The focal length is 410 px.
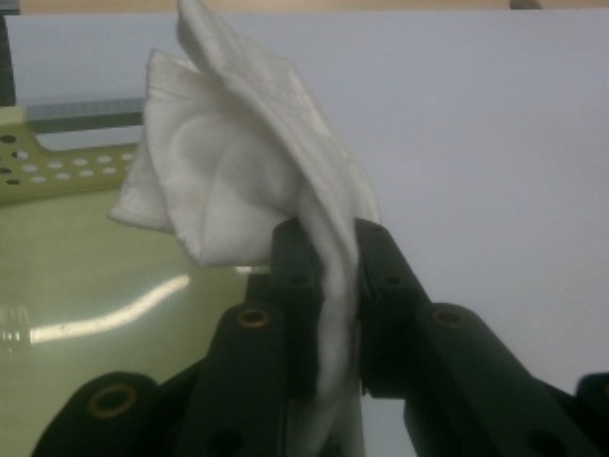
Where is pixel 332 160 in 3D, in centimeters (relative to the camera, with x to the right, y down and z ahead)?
(0.7, -1.8, 11.1)

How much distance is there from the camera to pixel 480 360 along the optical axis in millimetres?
61

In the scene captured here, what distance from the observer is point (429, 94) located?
1.328 ft

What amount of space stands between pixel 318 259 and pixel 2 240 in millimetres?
274

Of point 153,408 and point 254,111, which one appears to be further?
point 254,111

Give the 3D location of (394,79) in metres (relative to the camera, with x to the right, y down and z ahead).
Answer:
(0.086, -0.144, 0.400)

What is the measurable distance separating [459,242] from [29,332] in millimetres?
335

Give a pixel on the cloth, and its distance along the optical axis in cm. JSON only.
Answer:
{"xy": [236, 172], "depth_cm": 11.1}

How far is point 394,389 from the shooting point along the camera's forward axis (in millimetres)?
81

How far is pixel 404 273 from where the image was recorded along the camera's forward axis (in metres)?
0.083

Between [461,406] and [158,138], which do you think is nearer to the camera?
[461,406]

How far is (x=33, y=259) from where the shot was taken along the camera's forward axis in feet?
0.898

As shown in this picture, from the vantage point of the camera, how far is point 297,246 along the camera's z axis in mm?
93

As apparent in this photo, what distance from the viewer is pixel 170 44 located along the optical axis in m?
0.349

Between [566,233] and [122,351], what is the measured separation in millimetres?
396

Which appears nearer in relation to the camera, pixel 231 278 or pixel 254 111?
pixel 254 111

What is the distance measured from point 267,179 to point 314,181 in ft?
0.060

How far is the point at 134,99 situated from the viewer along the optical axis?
0.786 ft
